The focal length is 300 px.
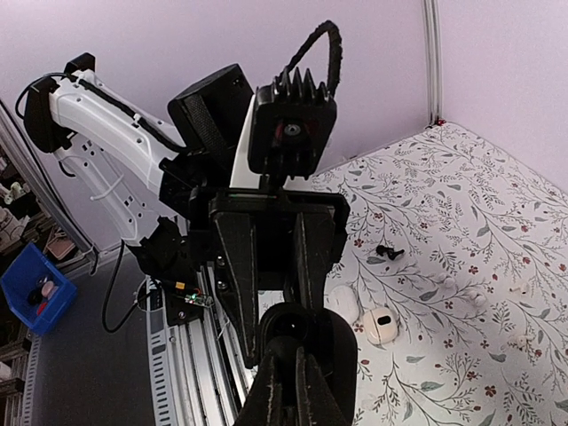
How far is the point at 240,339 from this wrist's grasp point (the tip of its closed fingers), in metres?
0.041

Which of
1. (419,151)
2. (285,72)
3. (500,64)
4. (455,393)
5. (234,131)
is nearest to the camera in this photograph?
(285,72)

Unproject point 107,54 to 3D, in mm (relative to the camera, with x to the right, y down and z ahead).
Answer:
(-341, -301, 461)

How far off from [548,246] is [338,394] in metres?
0.533

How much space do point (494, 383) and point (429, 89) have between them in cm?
75.0

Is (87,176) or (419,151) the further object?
(419,151)

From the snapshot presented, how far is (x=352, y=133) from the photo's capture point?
75.8cm

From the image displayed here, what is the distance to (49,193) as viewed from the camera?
0.549 meters

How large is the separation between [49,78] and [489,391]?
2.149 feet

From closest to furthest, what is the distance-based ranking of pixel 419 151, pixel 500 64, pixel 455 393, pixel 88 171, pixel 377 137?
pixel 455 393
pixel 88 171
pixel 500 64
pixel 419 151
pixel 377 137

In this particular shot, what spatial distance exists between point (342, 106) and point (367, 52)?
0.151 metres

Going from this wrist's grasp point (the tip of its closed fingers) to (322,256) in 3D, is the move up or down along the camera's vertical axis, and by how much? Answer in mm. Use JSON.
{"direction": "up", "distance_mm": 28}

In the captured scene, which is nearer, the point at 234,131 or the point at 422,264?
the point at 234,131

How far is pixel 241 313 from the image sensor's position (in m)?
0.132

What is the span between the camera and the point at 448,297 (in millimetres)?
398

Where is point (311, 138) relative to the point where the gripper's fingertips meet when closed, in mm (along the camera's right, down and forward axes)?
(10, -85, 40)

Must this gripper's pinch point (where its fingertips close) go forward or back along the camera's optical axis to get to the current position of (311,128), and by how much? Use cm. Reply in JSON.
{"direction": "forward", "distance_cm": 3.5}

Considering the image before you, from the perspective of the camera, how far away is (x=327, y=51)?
60.8 centimetres

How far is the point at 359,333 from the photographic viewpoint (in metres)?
0.401

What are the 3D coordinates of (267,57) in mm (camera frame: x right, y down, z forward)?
(-37, -322, 578)

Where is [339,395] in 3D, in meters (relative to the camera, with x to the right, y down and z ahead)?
(0.020, 0.068, 0.097)

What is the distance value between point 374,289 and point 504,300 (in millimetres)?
211

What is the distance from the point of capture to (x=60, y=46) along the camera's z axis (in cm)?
41.1

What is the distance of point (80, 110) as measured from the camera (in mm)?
263

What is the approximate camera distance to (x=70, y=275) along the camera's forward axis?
656 mm

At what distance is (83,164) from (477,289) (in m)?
0.602

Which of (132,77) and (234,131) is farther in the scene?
(132,77)
